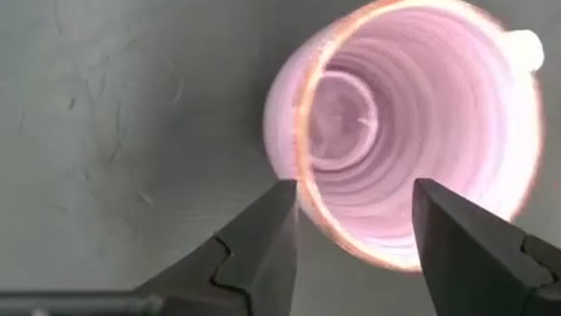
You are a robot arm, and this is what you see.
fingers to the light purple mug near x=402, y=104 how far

9.7 centimeters from the fingertips.

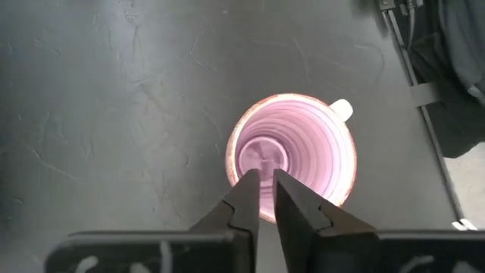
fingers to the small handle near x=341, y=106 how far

21.8 centimeters from the fingertips.

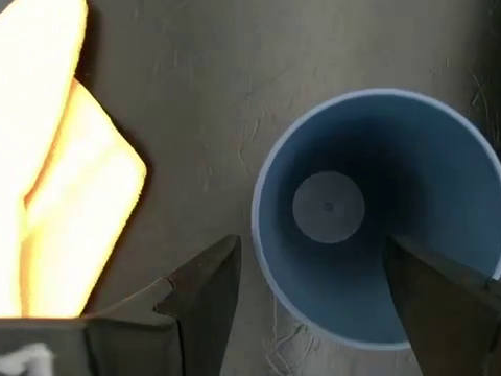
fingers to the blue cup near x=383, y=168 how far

9.1 centimeters from the fingertips.

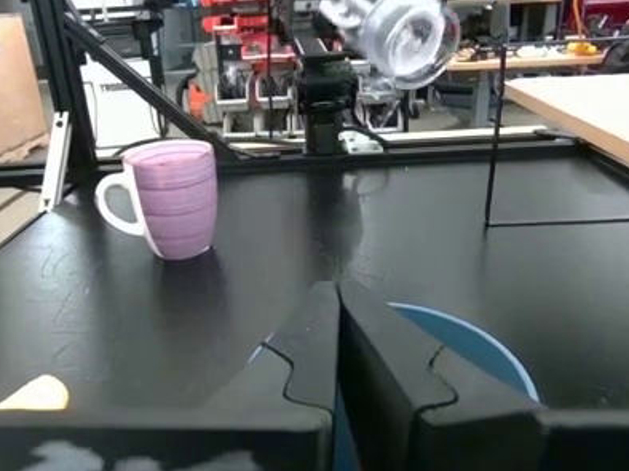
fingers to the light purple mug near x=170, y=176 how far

39.1 centimeters from the fingertips.

